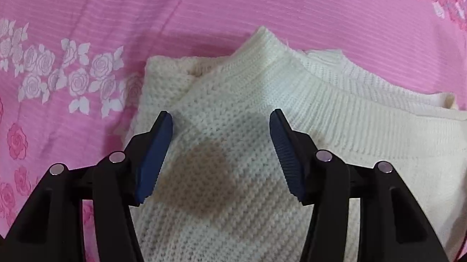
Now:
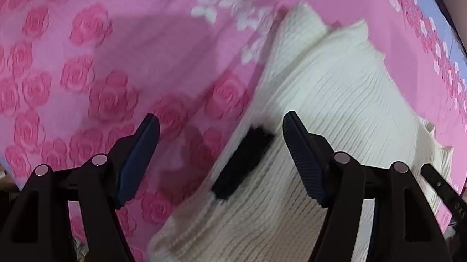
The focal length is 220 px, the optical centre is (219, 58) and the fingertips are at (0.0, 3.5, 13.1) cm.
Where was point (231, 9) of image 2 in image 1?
[100, 90]
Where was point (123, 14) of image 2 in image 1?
[29, 126]
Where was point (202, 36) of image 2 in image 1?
[81, 129]
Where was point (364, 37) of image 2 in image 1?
[277, 50]
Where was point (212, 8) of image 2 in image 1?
[84, 96]
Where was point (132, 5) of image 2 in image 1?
[32, 116]
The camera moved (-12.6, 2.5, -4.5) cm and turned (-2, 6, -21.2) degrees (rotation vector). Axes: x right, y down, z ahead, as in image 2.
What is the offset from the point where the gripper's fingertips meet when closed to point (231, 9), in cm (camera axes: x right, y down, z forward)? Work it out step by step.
Same point in image 1: (100, 90)
Lens distortion: too large to triangulate
Estimated depth ≈ 19.4 cm
Right of the camera = (x - centre x) * depth / focal length = (231 - 219) * 19.4 / 220 = 1.1 cm
Down from the camera = (y - centre y) * depth / focal length = (9 - 58) * 19.4 / 220 = -4.3 cm
Offset = (right, down, depth) - fingertips = (1.1, -4.3, 19.4) - (0.0, 3.5, 13.1) = (1.1, -7.8, 6.3) cm
If I closed now, would that point be between the fingertips? no
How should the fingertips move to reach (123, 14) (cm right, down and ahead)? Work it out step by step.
Same point in image 1: (29, 126)
Lens distortion: too large to triangulate
Estimated depth ≈ 16.8 cm
Right of the camera ≈ -8.0 cm
Down from the camera ≈ -3.7 cm
Offset = (right, down, depth) - fingertips = (-8.0, -3.7, 16.8) - (0.0, 3.5, 13.1) = (-8.0, -7.2, 3.7) cm
If I closed now, would that point be between the fingertips? no
